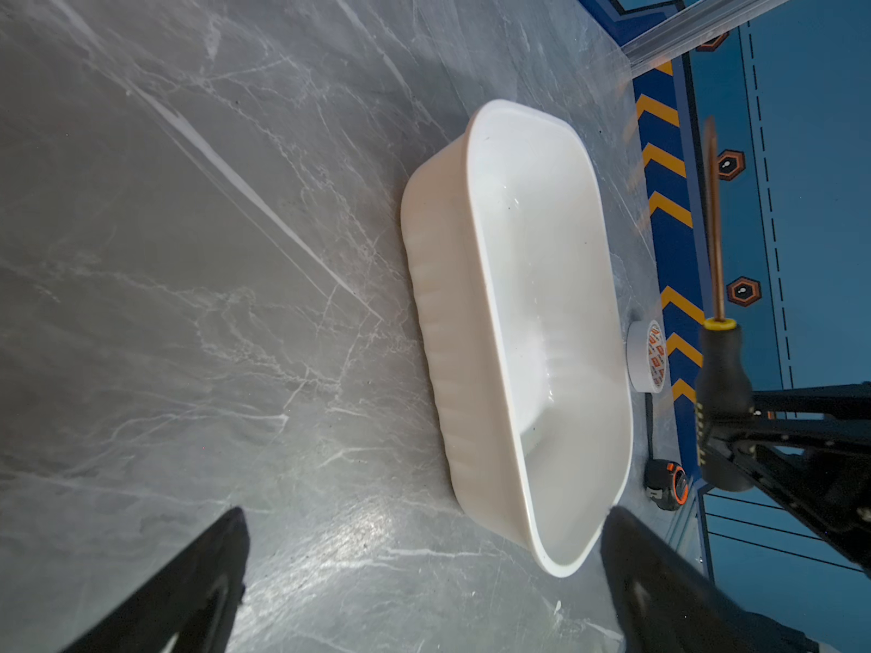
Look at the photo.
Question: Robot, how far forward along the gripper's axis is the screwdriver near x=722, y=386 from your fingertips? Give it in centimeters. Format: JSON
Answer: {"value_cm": 10.4}

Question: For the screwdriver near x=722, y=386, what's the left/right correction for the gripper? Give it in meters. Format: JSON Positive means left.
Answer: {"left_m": -0.165}

